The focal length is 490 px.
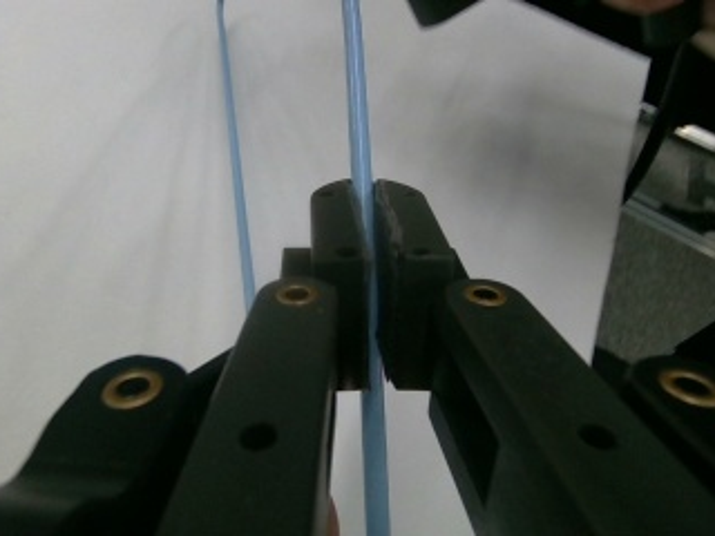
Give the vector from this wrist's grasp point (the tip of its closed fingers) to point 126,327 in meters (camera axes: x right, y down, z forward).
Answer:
(-0.101, 0.031, 0.099)

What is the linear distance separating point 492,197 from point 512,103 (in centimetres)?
9.0

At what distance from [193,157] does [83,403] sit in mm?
221

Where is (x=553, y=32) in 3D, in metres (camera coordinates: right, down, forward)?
(0.158, -0.191, 0.398)

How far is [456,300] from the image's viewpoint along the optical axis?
8.0cm

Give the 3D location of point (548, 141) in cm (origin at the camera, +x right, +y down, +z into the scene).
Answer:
(12.8, -8.5, 33.2)

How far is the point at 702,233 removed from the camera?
1372mm

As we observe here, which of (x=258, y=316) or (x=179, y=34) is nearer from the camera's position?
(x=258, y=316)

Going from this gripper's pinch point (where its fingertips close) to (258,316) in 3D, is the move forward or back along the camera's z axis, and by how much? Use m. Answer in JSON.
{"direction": "back", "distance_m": 0.033}

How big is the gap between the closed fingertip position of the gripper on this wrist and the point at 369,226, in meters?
0.007

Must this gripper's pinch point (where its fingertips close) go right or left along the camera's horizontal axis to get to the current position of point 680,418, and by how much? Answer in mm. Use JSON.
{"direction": "right", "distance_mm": 39}

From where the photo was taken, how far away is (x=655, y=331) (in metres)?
1.172

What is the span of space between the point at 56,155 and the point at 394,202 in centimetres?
21.1

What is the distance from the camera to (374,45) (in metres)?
0.339

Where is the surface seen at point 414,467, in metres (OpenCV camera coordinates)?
(0.024, 0.086, 0.210)

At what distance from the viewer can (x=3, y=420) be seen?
0.179 m

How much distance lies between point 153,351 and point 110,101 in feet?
0.490

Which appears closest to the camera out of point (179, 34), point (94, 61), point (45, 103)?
point (45, 103)

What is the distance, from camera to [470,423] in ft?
0.250

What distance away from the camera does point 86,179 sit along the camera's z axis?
23.6 cm

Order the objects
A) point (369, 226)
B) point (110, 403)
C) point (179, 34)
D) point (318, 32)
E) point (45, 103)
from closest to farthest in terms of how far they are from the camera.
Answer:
1. point (110, 403)
2. point (369, 226)
3. point (45, 103)
4. point (179, 34)
5. point (318, 32)

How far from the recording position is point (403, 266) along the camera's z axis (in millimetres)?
86

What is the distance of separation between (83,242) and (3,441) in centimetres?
9.0

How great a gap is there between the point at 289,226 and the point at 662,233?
1381 millimetres

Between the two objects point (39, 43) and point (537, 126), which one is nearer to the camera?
point (39, 43)

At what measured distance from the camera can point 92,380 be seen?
6.2 centimetres

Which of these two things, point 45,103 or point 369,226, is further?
point 45,103
